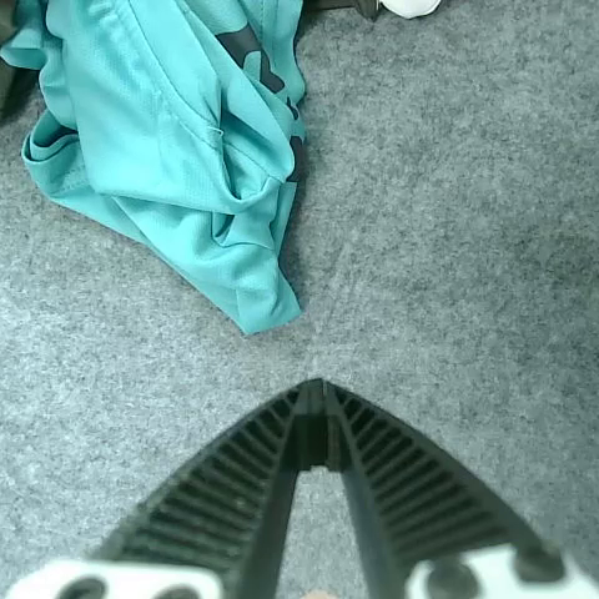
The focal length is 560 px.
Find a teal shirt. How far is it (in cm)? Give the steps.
Location: (174, 139)
Endpoints: (28, 166), (295, 166)
Span in the image = 295 - 28 = 267 px
True span ≈ 12.0 cm
Depth = focal length × true span / span in the image = 560 × 12.0 / 267 = 25.2 cm
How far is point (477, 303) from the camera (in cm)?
26.8
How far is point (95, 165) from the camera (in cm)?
24.4
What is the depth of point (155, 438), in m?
0.275
